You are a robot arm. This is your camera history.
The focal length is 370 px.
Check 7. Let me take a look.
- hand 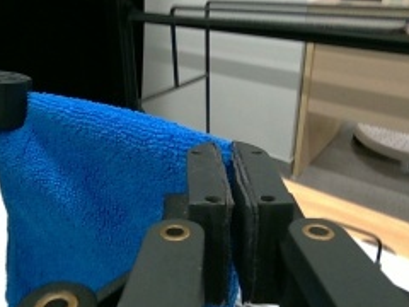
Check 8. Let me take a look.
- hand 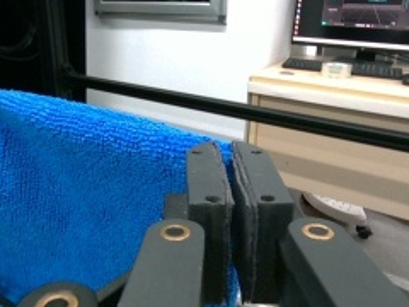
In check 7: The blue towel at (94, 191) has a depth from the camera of 0.16 m.
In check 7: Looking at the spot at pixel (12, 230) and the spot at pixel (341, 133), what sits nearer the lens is the spot at pixel (12, 230).
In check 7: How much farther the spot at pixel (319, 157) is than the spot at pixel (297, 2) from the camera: 0.51 m.
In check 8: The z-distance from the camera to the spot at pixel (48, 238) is 0.17 m.
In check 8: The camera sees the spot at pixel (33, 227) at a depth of 0.18 m.
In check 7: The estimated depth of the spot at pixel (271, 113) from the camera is 1.65 m.
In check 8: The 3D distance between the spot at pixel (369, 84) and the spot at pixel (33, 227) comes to 1.30 m.
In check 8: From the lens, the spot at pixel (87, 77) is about 1.40 m away.
